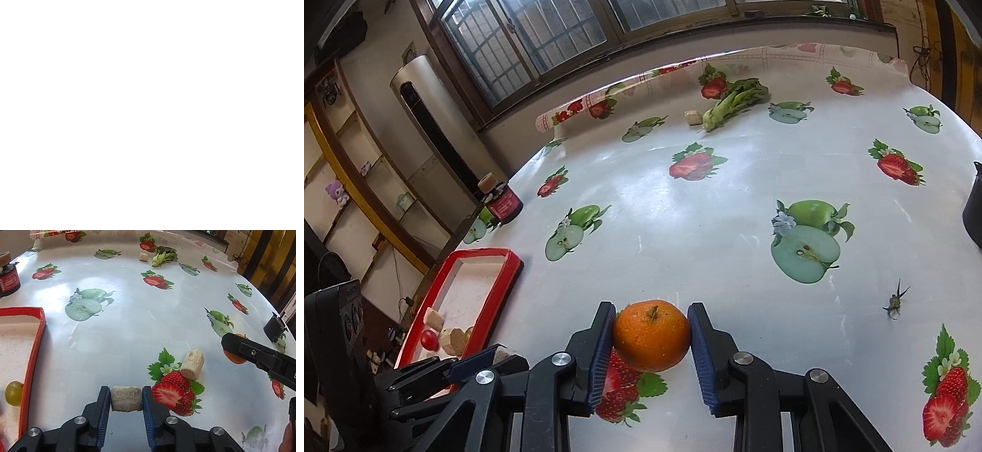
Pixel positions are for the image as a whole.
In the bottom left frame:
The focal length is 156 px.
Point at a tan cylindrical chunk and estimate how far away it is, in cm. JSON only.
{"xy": [127, 401], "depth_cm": 11.0}
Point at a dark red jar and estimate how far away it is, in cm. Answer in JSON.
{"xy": [7, 280], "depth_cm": 22.3}
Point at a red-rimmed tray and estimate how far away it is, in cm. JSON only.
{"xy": [32, 362], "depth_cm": 15.0}
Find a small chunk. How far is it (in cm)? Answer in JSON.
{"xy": [142, 256], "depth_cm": 38.4}
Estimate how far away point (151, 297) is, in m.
0.28
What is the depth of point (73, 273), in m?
0.31
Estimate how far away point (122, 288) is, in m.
0.29
